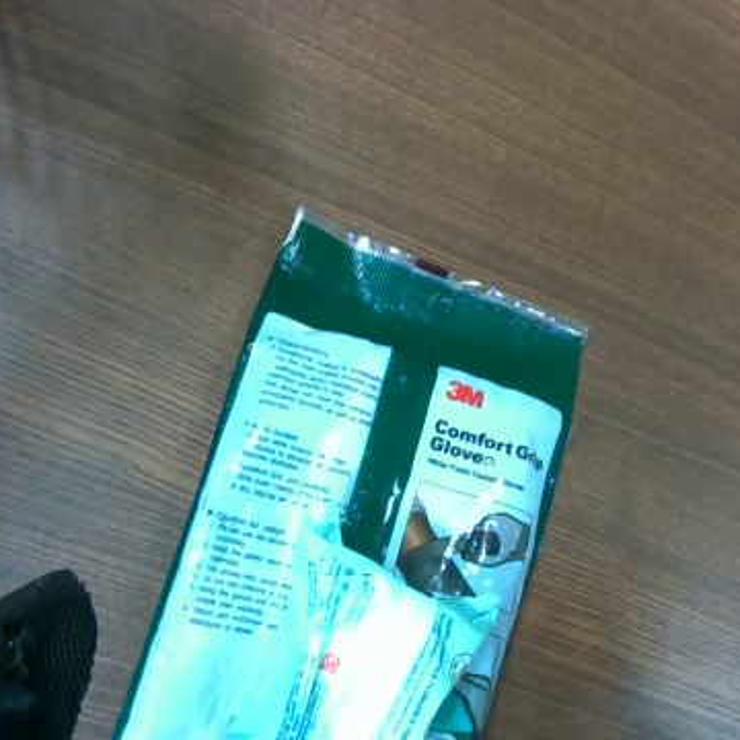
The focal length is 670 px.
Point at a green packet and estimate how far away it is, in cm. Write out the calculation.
Location: (360, 545)
Opposite edges: (206, 471), (526, 577)
Size in the image = sqrt((526 - 206)^2 + (577 - 471)^2) = 337 px
Actual size ≈ 12.7 cm
Depth = focal length * actual size / size in the image = 670 * 12.7 / 337 = 25.2 cm
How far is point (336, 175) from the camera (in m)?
0.289
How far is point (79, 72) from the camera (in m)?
0.265
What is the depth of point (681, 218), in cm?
34.1
